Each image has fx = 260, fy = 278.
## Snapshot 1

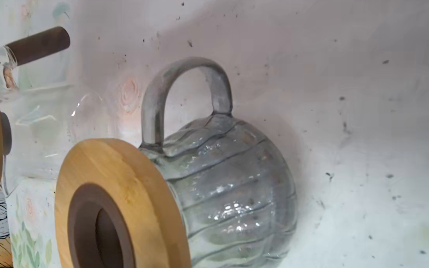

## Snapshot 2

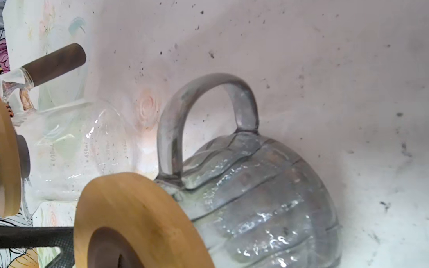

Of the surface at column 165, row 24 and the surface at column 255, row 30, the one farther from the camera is the surface at column 165, row 24.
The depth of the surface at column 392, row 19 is 13.8cm.
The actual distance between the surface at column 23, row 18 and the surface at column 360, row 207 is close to 62.1cm.
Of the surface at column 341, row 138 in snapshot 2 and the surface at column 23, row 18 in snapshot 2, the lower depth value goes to the surface at column 341, row 138 in snapshot 2.
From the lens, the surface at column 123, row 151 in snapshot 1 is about 10.2cm away.
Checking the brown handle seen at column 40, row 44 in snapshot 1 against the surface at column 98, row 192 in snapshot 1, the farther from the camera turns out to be the brown handle seen at column 40, row 44 in snapshot 1.
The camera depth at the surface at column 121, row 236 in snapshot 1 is 10.1cm.
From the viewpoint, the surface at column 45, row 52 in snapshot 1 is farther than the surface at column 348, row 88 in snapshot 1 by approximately 9.6cm.
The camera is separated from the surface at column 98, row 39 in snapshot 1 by 29.3cm.
